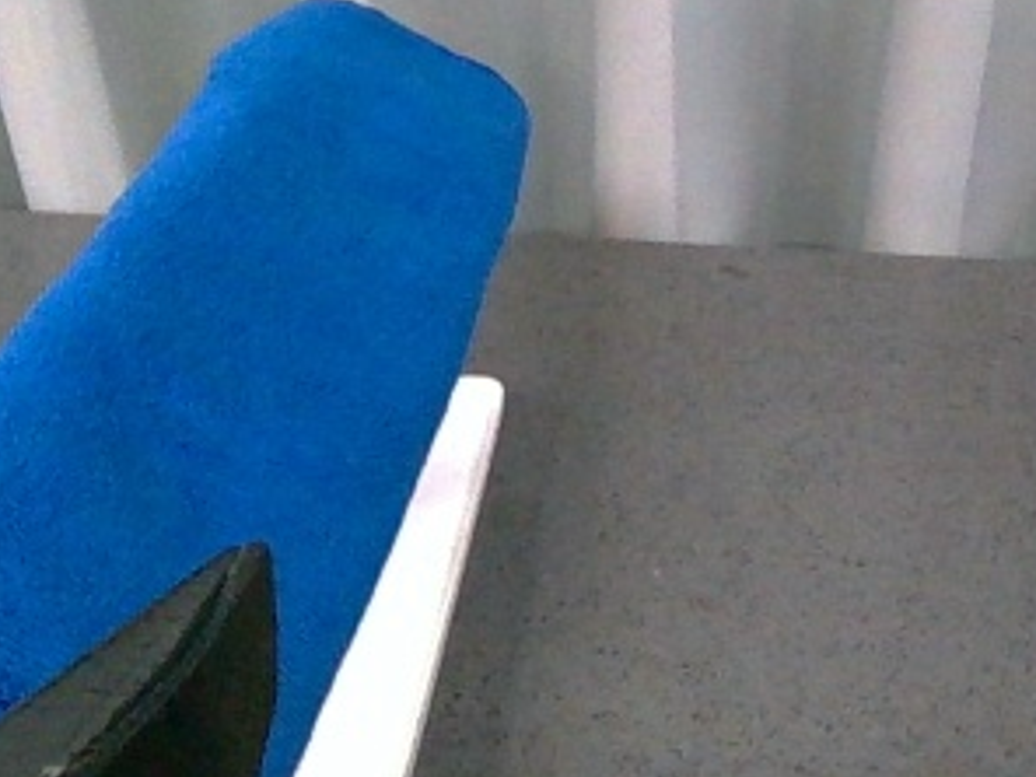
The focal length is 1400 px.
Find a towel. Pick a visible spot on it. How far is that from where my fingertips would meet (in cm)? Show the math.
Where the fingertips would meet: at (832, 605), depth ≈ 10.2 cm
Towel: at (190, 383), depth ≈ 34.2 cm
Ahead = object depth - fingertip depth = 34.2 - 10.2 = 24.0 cm
Right of the fingertips ≈ -13.6 cm
Down from the fingertips ≈ -0.4 cm
Straight-line distance = √(ahead² + right² + down²) = √(24.0² + (-13.6)² + (-0.4)²) = 27.6 cm
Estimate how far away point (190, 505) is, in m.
0.319
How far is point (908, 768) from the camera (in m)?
0.429
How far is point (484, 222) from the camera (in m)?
0.453
